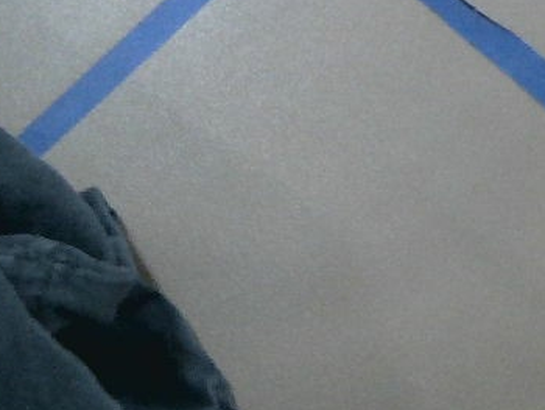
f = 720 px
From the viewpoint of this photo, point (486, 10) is 20 cm away.
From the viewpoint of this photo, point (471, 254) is 18 cm away.
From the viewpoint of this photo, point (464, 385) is 18 cm away.
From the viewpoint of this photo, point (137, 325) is 18 cm away.
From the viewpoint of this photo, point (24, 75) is 21 cm away.
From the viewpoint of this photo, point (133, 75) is 21 cm away.
